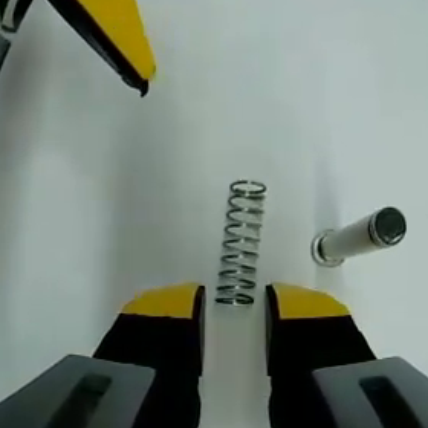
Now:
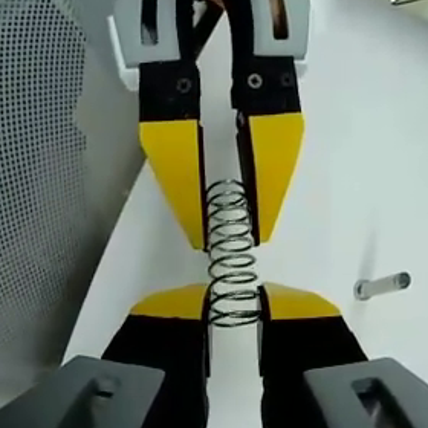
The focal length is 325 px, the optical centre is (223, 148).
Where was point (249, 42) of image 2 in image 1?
moved
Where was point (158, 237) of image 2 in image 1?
out of view
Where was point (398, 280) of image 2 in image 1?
[376, 228]
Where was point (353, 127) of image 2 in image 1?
[250, 2]
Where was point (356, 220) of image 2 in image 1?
[287, 131]
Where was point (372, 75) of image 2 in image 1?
out of view
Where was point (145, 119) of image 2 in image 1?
moved
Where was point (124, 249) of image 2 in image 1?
out of view
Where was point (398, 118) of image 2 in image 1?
out of view
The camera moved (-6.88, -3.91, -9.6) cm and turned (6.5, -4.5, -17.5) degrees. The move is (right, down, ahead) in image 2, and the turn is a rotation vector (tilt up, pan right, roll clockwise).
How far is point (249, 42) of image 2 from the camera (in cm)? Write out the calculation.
Match in image 1: it moved, so can't triangulate
Estimated depth ~ 12.1 cm
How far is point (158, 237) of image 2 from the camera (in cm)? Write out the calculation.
Match in image 1: out of view, so can't triangulate
Estimated depth ~ 23.2 cm
